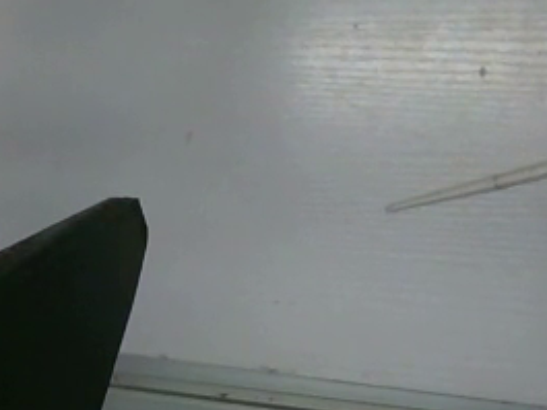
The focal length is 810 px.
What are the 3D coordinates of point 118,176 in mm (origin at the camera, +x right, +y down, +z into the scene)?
(-75, -15, 417)

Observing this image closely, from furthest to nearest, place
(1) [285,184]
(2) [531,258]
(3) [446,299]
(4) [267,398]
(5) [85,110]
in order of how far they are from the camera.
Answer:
(5) [85,110] → (4) [267,398] → (1) [285,184] → (3) [446,299] → (2) [531,258]

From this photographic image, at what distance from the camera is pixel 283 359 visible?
0.382 m

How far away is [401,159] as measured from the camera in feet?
1.119

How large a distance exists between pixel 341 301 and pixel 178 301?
87 mm

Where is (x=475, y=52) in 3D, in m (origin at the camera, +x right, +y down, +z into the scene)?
(0.082, -0.062, 0.319)

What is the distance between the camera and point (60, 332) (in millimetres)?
124

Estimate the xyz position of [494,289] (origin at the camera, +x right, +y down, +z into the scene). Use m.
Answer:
(0.090, 0.035, 0.328)

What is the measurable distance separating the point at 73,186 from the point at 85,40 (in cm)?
7.4

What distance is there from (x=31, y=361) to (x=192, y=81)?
284mm

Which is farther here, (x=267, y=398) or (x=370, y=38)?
(x=267, y=398)

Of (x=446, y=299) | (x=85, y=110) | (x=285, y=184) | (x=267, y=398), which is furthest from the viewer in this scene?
(x=85, y=110)

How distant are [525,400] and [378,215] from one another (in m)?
0.097

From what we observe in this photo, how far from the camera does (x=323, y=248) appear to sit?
0.365 metres

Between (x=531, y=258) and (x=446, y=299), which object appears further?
(x=446, y=299)

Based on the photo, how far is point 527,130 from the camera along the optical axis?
1.025 ft

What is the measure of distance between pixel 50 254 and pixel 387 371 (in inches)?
10.18

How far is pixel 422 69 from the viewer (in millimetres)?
331

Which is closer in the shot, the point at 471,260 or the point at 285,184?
the point at 471,260

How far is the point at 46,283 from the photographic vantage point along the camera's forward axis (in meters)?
0.119

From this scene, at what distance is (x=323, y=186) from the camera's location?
1.185ft

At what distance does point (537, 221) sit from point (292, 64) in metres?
0.128

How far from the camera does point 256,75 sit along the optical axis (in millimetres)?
371
